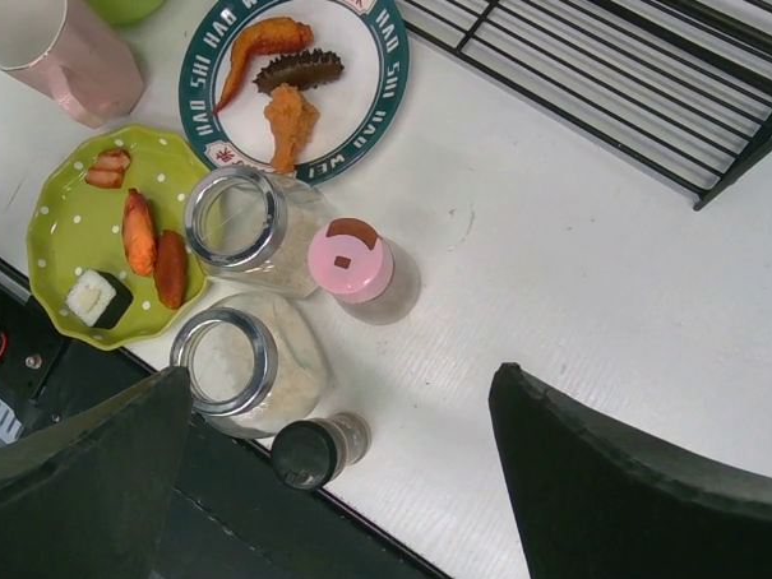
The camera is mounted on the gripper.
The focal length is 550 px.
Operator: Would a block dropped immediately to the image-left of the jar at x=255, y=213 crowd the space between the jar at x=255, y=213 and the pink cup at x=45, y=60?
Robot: yes
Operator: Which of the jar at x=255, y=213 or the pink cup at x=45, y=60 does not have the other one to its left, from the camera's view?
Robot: the pink cup
